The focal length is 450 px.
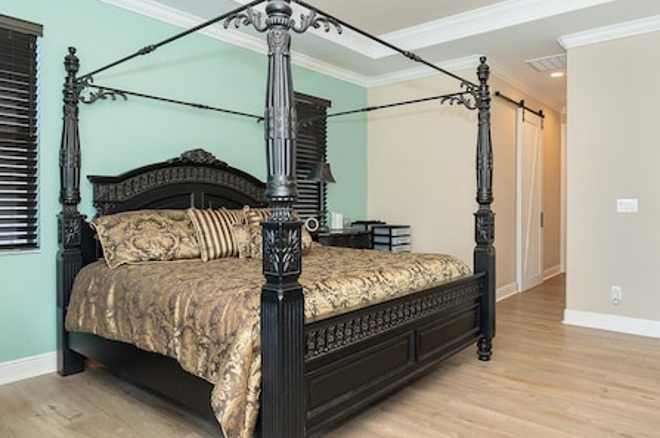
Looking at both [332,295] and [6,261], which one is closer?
[332,295]

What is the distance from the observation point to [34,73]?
10.7ft

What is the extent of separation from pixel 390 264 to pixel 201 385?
1261 millimetres

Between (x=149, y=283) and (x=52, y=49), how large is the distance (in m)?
1.92

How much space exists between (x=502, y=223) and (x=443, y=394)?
3.09 meters

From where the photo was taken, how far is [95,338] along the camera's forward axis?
306 centimetres

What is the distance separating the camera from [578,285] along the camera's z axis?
165 inches

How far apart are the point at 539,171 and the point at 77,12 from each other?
5647mm

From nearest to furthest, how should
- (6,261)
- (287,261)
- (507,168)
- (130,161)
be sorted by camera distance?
1. (287,261)
2. (6,261)
3. (130,161)
4. (507,168)

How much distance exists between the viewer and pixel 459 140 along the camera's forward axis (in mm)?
5040

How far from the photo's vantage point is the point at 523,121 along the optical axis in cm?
572

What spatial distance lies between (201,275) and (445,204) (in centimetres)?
333

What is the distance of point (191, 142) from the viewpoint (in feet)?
13.5

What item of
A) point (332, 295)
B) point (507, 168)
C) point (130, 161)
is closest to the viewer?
point (332, 295)

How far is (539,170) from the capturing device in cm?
627

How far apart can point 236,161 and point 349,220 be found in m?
1.75

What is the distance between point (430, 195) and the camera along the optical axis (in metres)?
5.31

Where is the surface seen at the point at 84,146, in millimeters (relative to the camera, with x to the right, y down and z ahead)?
(-1761, -530, 3509)

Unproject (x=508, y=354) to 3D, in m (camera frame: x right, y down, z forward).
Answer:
(1.38, 1.05, 3.40)

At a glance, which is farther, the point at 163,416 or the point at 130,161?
the point at 130,161

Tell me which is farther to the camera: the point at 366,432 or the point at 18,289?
the point at 18,289

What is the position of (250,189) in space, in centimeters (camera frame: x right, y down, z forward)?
(-73, -28, 435)

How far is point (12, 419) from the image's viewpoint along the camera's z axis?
2.63 m
